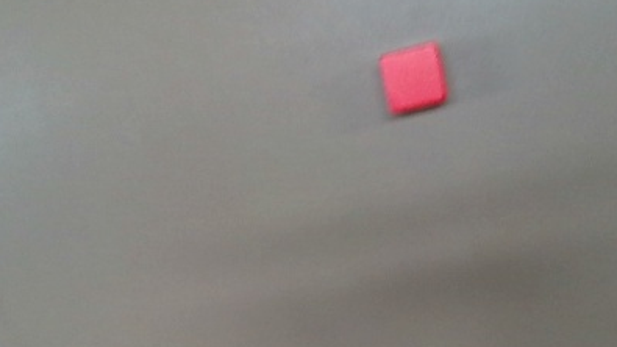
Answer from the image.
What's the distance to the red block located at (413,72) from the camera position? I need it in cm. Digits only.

50.3

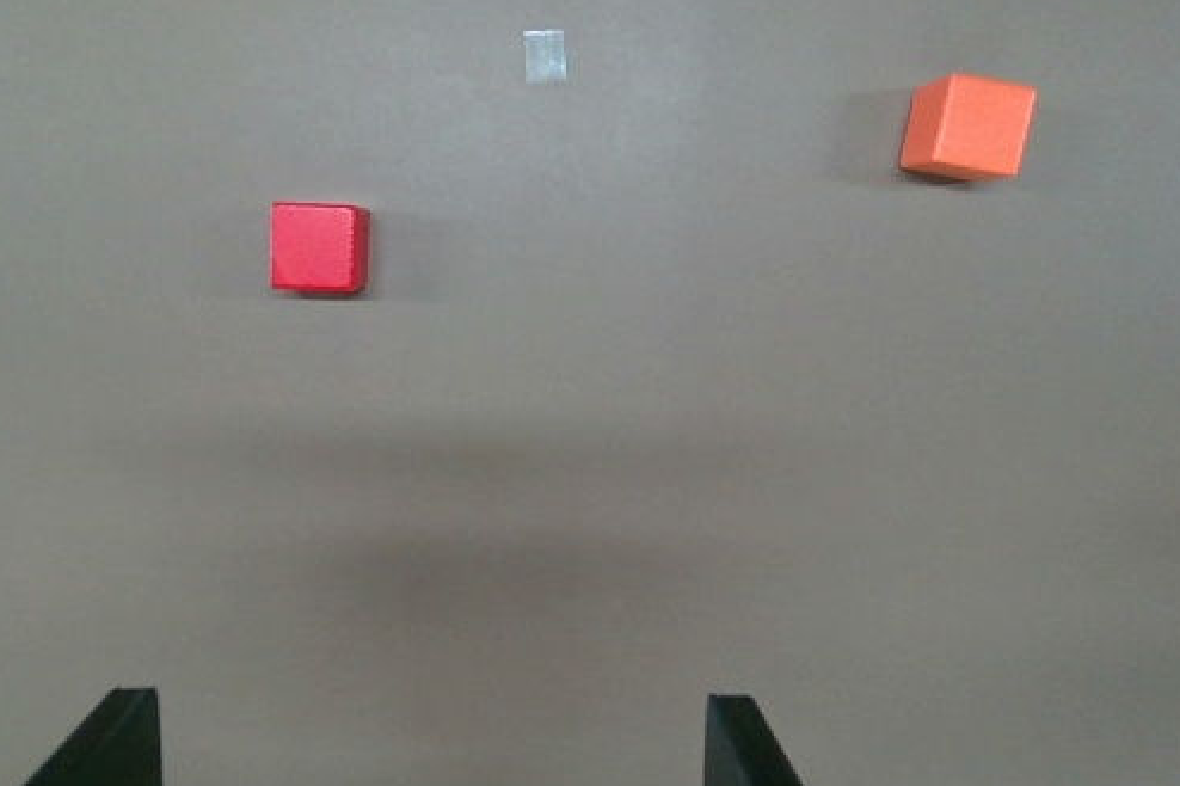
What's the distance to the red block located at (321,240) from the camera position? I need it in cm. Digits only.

52.6

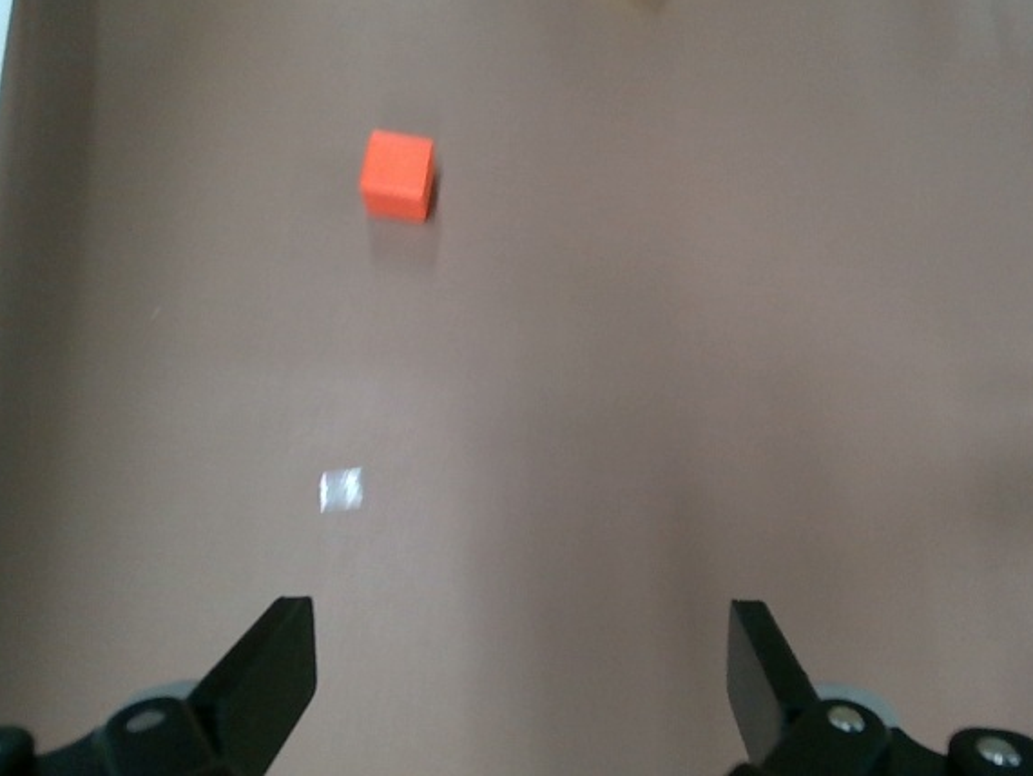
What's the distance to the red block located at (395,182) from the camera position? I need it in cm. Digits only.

55.6

